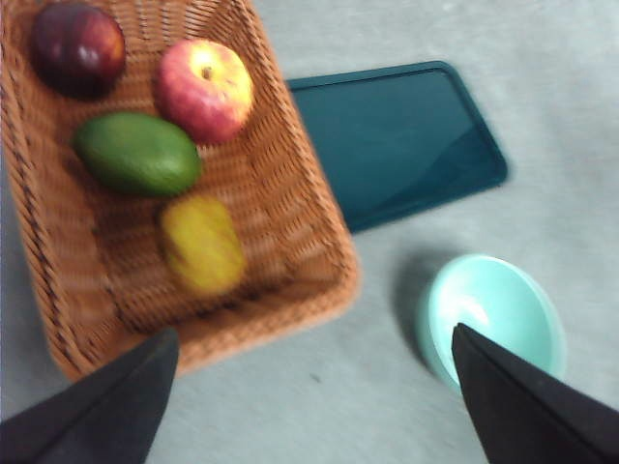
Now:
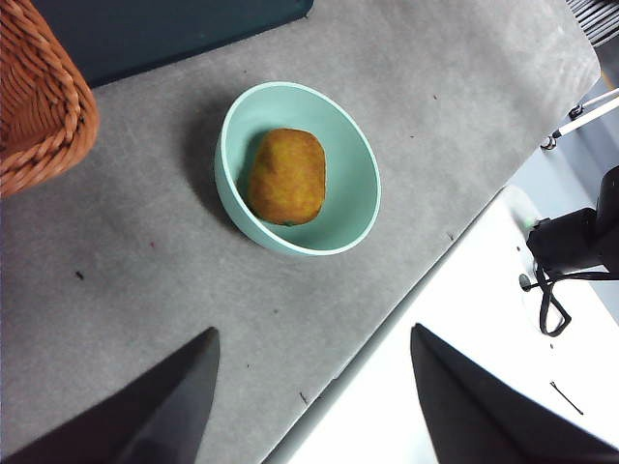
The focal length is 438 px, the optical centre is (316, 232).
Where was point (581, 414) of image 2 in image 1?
out of view
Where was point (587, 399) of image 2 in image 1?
out of view
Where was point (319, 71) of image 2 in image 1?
[509, 232]
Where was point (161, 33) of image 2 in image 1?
[392, 199]
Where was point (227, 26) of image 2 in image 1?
[439, 194]
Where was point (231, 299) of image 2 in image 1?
[411, 421]
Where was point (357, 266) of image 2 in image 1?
hidden
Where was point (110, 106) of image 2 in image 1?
hidden
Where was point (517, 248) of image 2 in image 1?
out of view
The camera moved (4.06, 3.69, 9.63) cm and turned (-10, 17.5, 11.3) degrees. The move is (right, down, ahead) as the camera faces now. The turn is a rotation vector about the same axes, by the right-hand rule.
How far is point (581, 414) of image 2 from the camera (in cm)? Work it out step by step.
In image 1: out of view, so can't triangulate
Depth by eye ≈ 45.4 cm
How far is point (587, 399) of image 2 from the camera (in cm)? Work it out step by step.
In image 1: out of view, so can't triangulate
Depth by eye ≈ 46.6 cm
